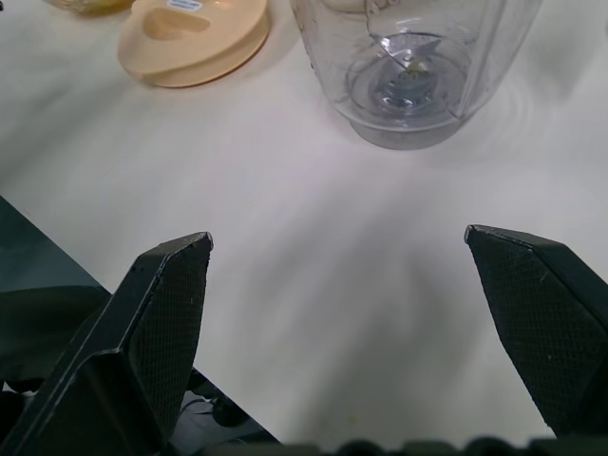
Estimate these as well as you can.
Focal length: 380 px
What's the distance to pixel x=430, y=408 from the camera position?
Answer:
Depth: 14.8 cm.
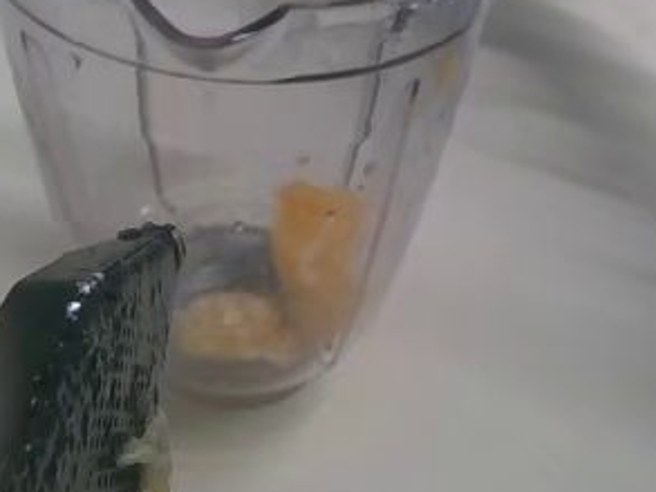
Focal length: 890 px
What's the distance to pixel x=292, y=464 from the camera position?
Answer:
Depth: 29.7 cm.
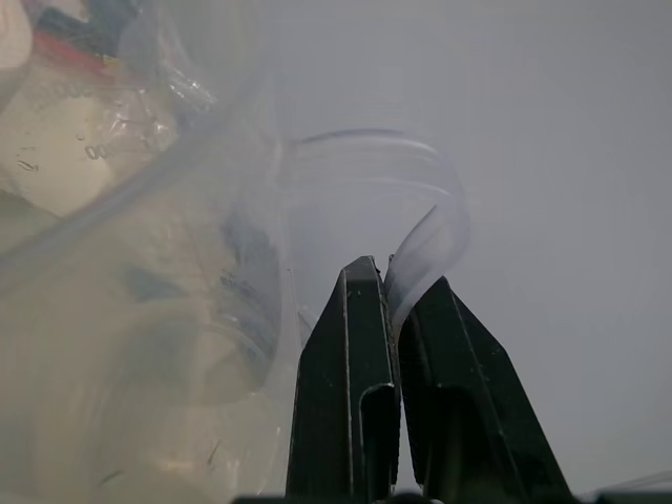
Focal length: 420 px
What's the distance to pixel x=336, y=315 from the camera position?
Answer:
Depth: 7.2 cm.
